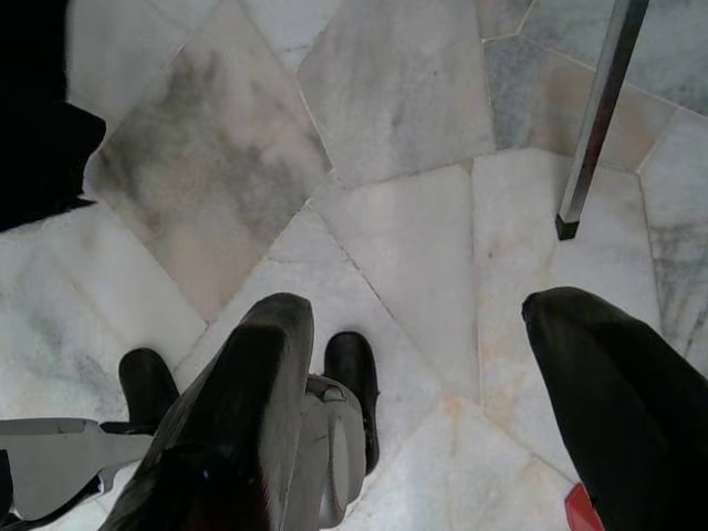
distance from the spot at (107, 379) to the spot at (123, 207)?
[A] 19.2 centimetres
[B] 27.7 centimetres
[C] 9.3 centimetres
[D] 13.4 centimetres
B

What is the true 3D distance from the spot at (104, 243) to the spot at (357, 95)?
[A] 25.2 centimetres
[B] 88.1 centimetres
[C] 164.8 centimetres
[D] 47.1 centimetres
D

Along the viewing direction, how far away is the spot at (330, 120)?
[A] 21.7 centimetres
[B] 69.9 centimetres
[C] 32.0 centimetres
[D] 47.3 centimetres
B

Estimate the camera's range to the spot at (104, 243).
[A] 40.6 centimetres
[B] 71.3 centimetres
[C] 13.1 centimetres
[D] 23.1 centimetres
B

What's the length of the vector from the spot at (330, 120) to the spot at (606, 180)?
[A] 26.1 centimetres
[B] 72.3 centimetres
[C] 43.5 centimetres
C

Checking: how far is the spot at (123, 207) from my camera right now?
[A] 116.6 centimetres
[B] 71.4 centimetres
B

From the camera, how far is the spot at (606, 180)?
[A] 109.8 centimetres
[B] 296.4 centimetres
[C] 66.9 centimetres
[D] 180.4 centimetres
C

How far into the scene is the spot at (107, 379), counting from the camera?
[A] 70.3 centimetres
[B] 48.3 centimetres
[C] 102.5 centimetres
[D] 149.3 centimetres
A

